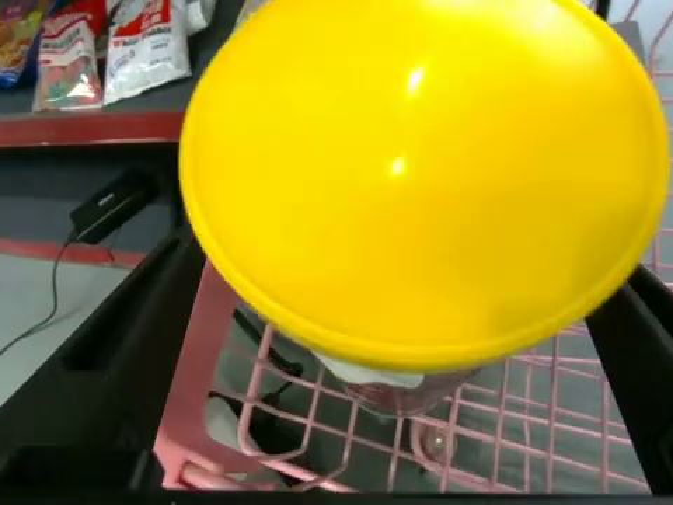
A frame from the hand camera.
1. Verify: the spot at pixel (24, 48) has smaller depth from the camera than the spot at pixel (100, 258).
Yes.
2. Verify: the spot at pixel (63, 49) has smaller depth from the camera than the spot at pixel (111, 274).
Yes.
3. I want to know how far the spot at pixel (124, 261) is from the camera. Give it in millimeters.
1087
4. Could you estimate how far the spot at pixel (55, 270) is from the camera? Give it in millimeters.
1142
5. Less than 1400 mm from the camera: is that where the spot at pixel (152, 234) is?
Yes.
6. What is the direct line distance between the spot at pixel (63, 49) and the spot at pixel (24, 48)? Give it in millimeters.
100
